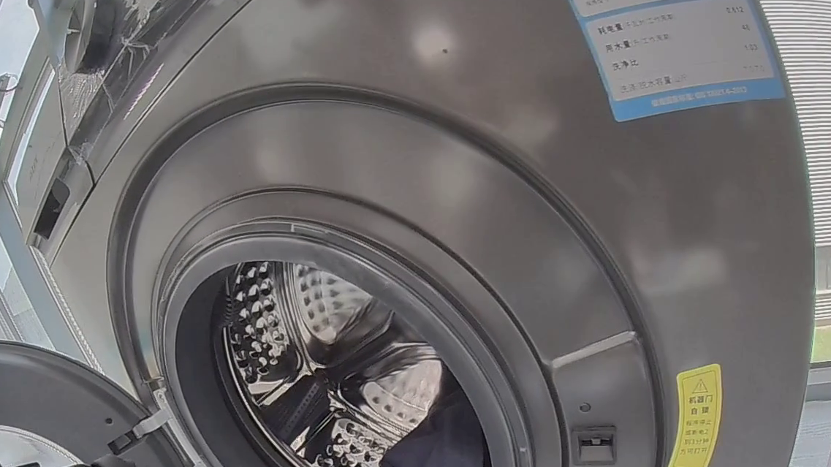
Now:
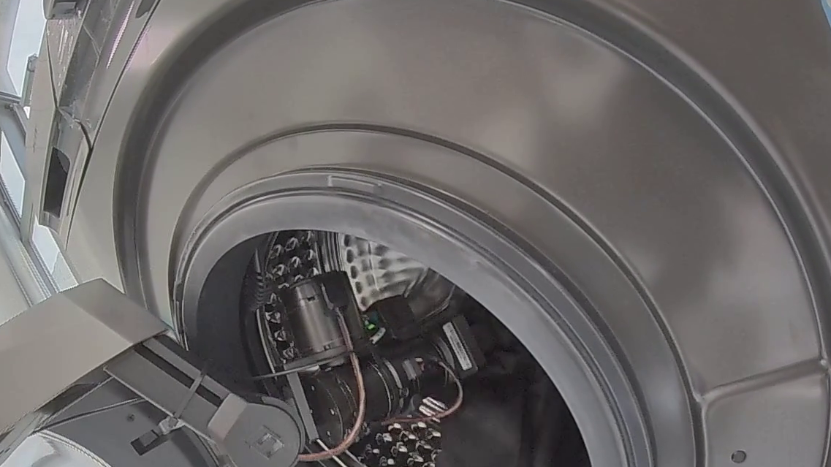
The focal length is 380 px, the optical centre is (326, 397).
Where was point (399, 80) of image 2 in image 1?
[340, 163]
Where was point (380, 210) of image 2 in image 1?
[326, 249]
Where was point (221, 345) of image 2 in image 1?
[193, 355]
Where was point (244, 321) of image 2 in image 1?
[213, 336]
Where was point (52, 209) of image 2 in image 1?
[43, 232]
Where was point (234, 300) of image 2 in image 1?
[207, 317]
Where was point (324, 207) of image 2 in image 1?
[287, 246]
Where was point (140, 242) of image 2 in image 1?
[127, 265]
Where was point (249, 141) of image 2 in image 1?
[234, 194]
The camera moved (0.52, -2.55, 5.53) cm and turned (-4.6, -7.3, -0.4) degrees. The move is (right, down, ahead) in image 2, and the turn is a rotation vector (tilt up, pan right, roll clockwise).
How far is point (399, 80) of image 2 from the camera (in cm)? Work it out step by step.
In image 1: (340, 163)
Lens distortion: too large to triangulate
Depth: about 9.1 cm
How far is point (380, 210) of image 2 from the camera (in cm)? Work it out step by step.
In image 1: (326, 249)
Lens distortion: too large to triangulate
Depth: about 11.9 cm
